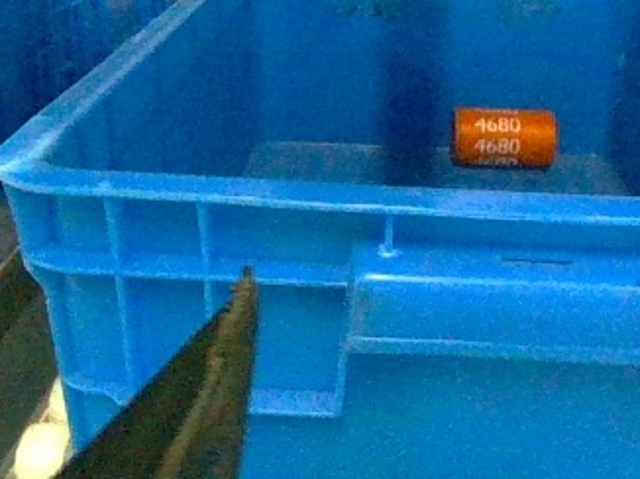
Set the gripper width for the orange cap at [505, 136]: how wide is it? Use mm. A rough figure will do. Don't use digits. forty-five millimetres
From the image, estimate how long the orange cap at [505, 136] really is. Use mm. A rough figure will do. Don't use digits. eighty-one millimetres
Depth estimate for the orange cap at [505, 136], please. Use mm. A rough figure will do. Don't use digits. five hundred ninety-four millimetres
